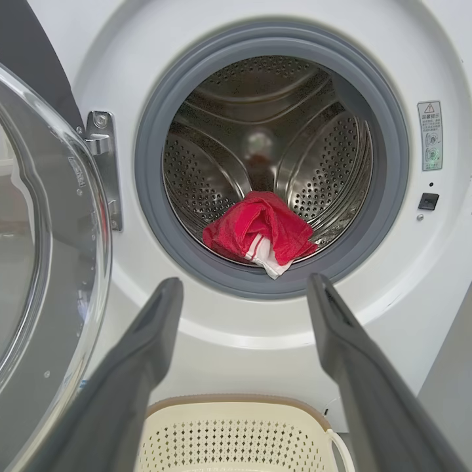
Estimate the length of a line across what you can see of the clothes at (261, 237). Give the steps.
Physical size ≈ 12.4 cm
Endpoints: (234, 259), (294, 212)
Size in pixels = √((294 − 234)² + (259 − 212)²) = 76 px
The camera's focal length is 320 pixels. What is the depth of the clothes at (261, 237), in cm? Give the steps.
Depth = focal length × physical size ÷ size in pixels = 320 × 12.4 ÷ 76 = 52.2 cm
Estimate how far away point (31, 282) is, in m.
0.256
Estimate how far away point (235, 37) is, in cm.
30.7
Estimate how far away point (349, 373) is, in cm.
7.0
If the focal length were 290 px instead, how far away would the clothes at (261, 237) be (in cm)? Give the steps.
Depth = focal length × physical size ÷ size in pixels = 290 × 12.4 ÷ 76 = 47.3 cm
